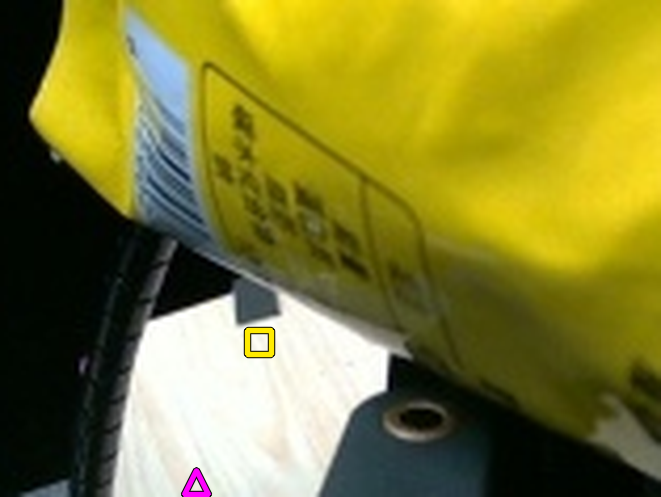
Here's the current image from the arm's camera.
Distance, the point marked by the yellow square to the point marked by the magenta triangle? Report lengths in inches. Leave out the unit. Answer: 3.5
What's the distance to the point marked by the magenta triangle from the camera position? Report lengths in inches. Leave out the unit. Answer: 13.8
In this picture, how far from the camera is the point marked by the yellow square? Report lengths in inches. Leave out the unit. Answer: 16.8
